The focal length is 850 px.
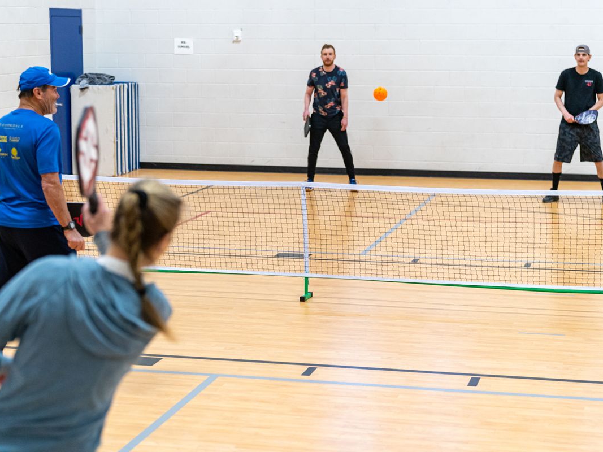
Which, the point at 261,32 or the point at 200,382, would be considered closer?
the point at 200,382

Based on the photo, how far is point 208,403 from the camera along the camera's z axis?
495 cm

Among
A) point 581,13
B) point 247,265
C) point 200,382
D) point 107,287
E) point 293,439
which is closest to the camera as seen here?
point 107,287

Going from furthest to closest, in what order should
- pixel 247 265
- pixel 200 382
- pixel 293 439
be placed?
1. pixel 247 265
2. pixel 200 382
3. pixel 293 439

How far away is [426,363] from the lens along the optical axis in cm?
565

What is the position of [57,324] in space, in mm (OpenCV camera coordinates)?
(-545, 221, 1901)

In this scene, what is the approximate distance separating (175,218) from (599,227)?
9.19 meters

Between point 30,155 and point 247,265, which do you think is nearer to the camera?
point 30,155

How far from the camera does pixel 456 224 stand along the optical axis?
10.6 meters

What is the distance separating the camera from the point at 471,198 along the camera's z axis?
13.0m

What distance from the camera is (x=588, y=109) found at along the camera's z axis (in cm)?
1132

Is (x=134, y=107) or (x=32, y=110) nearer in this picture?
(x=32, y=110)

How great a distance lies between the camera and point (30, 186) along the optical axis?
465cm

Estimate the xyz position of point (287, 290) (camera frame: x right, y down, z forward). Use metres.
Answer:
(-0.13, 0.57, 7.56)

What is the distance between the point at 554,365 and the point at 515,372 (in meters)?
0.31

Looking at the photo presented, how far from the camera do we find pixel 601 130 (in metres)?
13.6

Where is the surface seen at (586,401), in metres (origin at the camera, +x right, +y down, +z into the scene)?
(1.66, 1.02, 4.98)

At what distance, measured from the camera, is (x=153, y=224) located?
193 cm

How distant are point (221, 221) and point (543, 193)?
481 cm

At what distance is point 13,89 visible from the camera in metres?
12.9

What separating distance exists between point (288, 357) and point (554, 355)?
181 cm

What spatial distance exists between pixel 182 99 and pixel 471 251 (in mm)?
7478

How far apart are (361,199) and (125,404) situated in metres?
7.96
